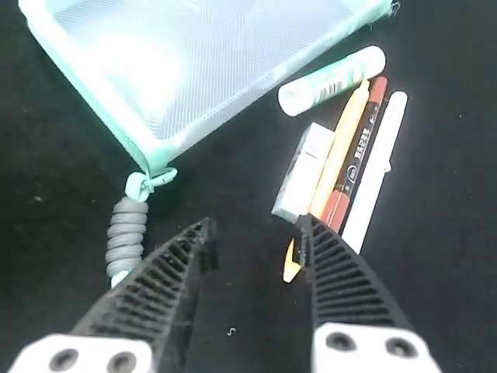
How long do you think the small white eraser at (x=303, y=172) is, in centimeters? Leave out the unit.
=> 5.9
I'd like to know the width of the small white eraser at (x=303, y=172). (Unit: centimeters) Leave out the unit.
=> 1.8
